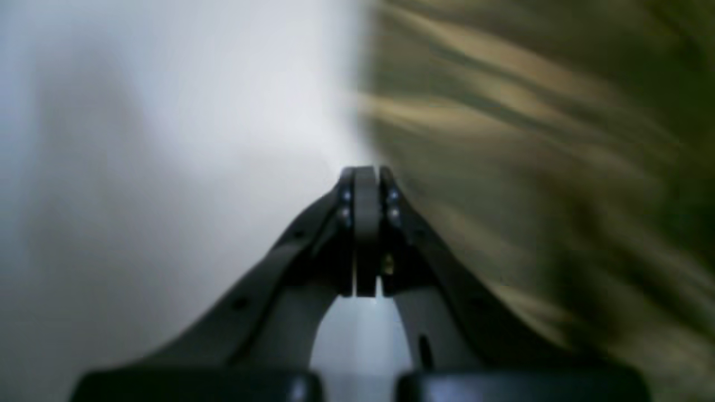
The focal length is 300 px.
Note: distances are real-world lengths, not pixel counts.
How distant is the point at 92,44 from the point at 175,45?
5.8 cm

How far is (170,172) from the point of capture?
6.19 inches

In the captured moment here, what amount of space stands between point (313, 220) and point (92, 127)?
16.6 cm

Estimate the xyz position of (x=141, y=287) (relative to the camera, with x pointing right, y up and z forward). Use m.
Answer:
(-0.124, -0.046, 0.168)

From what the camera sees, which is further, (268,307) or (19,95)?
(19,95)

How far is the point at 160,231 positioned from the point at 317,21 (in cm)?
13.3

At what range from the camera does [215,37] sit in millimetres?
148

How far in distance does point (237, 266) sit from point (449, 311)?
0.387 feet

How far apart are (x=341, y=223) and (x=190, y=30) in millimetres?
135

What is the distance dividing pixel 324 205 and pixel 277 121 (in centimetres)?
6.3

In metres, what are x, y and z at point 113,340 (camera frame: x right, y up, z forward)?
(-0.149, -0.081, 0.178)

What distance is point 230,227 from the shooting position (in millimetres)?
148

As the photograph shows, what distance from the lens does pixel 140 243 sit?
0.166 m

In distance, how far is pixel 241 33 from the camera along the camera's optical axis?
144mm

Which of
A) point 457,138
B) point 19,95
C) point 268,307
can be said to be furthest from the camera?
point 19,95

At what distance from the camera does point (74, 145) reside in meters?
0.173

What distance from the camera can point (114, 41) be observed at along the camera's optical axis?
164 millimetres

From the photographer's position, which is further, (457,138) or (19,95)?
(19,95)

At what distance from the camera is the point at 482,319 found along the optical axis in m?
0.058

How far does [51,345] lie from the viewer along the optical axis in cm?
19.3

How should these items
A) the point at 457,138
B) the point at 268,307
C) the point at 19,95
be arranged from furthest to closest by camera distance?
the point at 19,95, the point at 457,138, the point at 268,307

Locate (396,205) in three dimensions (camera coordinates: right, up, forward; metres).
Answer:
(0.011, 0.000, 0.099)
